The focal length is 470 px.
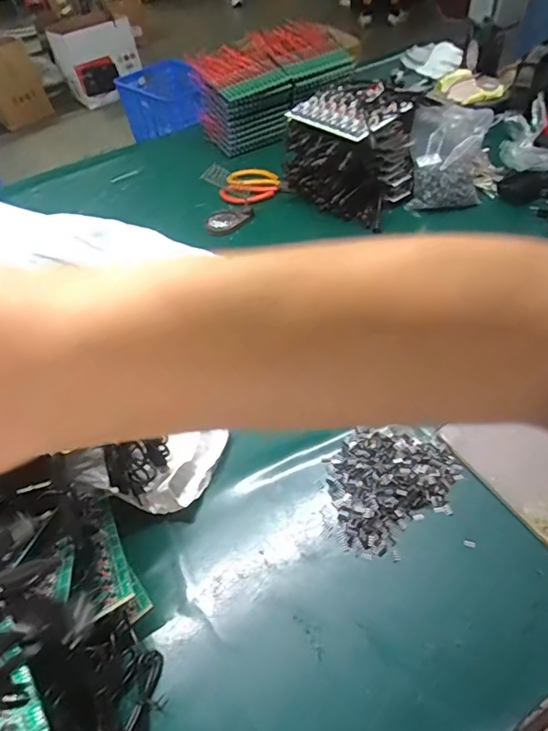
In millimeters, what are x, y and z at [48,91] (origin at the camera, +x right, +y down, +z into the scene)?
(-1089, -1324, 2253)

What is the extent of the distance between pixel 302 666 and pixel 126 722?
147 mm

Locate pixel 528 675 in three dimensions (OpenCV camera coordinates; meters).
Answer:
(0.206, 0.251, 0.377)

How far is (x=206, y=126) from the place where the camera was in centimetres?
91.4

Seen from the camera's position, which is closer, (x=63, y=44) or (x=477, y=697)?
(x=477, y=697)

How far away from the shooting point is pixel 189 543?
48.1cm

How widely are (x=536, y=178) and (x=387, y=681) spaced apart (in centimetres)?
68.2

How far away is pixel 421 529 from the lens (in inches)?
18.01

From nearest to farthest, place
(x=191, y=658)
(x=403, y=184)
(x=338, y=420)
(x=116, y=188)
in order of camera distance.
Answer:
(x=338, y=420) < (x=191, y=658) < (x=403, y=184) < (x=116, y=188)

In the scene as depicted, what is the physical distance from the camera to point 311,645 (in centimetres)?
40.5

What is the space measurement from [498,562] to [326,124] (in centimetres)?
59.1

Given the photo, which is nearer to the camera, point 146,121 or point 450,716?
point 450,716

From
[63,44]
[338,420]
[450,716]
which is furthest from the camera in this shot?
[63,44]

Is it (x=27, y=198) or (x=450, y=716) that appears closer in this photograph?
(x=450, y=716)

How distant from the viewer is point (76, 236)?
54.4cm

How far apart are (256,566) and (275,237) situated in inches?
20.13

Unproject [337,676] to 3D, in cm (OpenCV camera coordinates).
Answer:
(5.3, 25.9, 38.9)

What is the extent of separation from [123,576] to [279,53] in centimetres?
84.7

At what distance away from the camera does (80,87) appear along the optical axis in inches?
84.24

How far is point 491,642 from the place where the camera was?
0.396 meters

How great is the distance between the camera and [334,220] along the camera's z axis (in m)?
0.747

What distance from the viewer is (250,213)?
79.1cm

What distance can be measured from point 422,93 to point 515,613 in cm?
62.3
